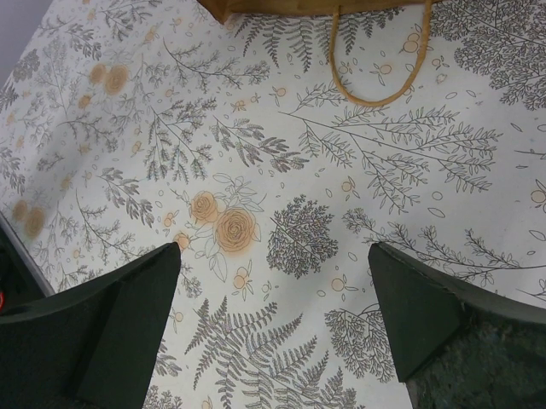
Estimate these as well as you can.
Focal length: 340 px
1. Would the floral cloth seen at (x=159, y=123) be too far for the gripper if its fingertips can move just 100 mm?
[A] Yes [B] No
A
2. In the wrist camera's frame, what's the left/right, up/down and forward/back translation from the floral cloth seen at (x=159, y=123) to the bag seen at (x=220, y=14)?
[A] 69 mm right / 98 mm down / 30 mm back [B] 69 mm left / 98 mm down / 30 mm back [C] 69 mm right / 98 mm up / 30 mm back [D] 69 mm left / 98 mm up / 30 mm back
C
